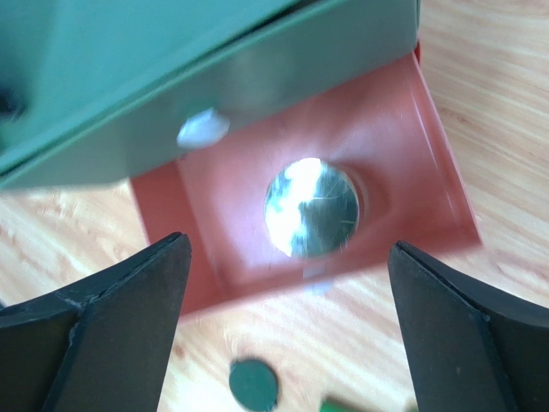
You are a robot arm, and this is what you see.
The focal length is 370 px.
| the shiny-lidded jar z-depth | 8.1 inches |
| camera range to the point at (489, 147) | 10.8 inches |
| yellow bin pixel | Not in frame |
